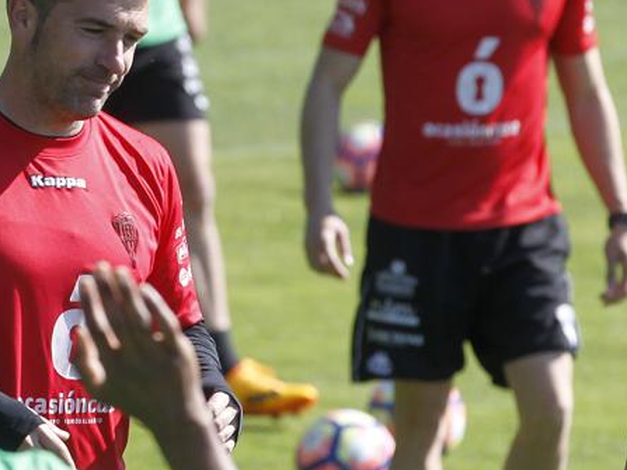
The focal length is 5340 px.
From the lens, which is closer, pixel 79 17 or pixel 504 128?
pixel 79 17

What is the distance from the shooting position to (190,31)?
23.8m

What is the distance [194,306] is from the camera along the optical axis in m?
10.8

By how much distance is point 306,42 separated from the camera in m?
39.0

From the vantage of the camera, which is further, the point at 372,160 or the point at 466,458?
the point at 372,160

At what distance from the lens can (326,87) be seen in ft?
51.9

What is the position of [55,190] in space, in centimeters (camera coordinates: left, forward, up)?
(51, 1046, 9)

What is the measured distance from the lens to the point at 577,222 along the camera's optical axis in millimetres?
27950

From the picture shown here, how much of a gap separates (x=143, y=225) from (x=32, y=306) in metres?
0.37

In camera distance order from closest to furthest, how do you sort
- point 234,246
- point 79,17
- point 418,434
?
1. point 79,17
2. point 418,434
3. point 234,246

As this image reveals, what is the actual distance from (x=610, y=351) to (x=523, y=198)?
7.05m

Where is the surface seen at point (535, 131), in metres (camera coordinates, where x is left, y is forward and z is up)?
(-0.65, 15.82, 0.31)

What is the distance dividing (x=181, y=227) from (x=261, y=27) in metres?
29.3

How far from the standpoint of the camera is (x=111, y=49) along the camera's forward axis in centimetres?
1029

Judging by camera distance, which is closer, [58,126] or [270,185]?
[58,126]

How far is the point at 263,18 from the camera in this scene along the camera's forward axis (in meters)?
41.1

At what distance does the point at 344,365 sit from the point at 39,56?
11.8 metres

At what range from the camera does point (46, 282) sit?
34.0 ft

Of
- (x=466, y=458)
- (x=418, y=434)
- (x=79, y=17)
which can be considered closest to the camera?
(x=79, y=17)

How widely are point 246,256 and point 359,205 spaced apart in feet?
8.78

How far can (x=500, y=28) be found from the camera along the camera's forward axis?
51.5 ft

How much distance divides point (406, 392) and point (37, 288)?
5.24m

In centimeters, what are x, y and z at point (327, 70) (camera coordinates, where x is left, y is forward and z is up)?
(-4, 1583, 49)
